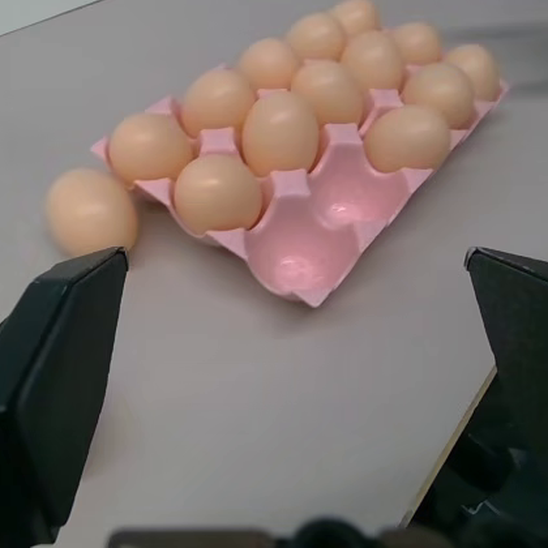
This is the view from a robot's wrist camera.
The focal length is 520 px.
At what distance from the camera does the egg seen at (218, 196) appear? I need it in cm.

About 21.6 centimeters

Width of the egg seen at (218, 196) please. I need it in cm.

About 3.8 centimeters

